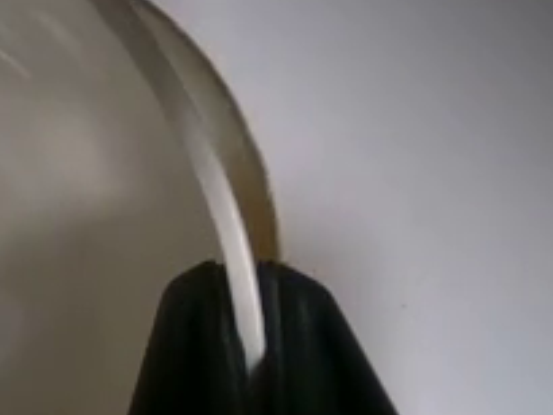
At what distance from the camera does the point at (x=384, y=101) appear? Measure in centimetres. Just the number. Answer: 20.1
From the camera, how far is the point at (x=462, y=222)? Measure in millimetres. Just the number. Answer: 187
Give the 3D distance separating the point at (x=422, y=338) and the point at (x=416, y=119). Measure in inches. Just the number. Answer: 1.9
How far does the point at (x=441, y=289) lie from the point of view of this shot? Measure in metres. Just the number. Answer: 0.183
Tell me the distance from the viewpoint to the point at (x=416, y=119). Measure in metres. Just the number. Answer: 0.197
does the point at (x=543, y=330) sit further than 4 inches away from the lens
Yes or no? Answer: Yes
